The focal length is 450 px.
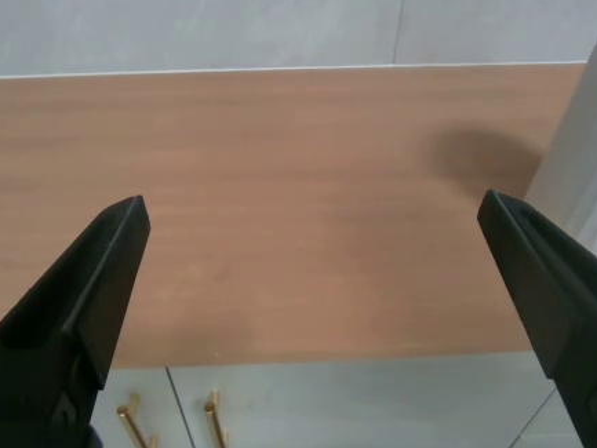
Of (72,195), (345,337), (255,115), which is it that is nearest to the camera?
(345,337)

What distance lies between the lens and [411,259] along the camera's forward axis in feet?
1.494

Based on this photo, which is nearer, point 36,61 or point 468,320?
point 468,320

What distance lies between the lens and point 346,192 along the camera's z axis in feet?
1.767

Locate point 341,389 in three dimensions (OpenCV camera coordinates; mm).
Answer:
(39, 152, 410)

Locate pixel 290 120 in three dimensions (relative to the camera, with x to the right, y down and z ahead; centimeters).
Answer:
(-1.3, -15.4, 66.8)

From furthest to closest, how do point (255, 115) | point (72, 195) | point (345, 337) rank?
point (255, 115) > point (72, 195) > point (345, 337)

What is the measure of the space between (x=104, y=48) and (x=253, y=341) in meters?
0.630

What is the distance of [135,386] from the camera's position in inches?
14.71

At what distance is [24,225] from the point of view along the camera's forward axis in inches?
19.01

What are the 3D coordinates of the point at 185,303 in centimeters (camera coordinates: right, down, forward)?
(-10.4, 7.3, 40.6)

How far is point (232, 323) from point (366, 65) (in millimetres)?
605

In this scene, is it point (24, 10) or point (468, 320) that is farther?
point (24, 10)

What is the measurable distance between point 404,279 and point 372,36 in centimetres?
52.2

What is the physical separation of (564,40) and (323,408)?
0.790 meters

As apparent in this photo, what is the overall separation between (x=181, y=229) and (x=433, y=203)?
0.289 metres

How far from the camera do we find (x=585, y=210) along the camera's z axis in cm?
39.8

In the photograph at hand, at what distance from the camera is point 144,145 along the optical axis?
60.8cm

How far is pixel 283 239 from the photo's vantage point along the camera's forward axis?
0.474 m

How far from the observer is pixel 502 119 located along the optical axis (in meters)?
0.682

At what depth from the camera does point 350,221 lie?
1.631ft

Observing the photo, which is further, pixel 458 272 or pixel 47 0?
pixel 47 0

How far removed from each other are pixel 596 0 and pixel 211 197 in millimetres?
757
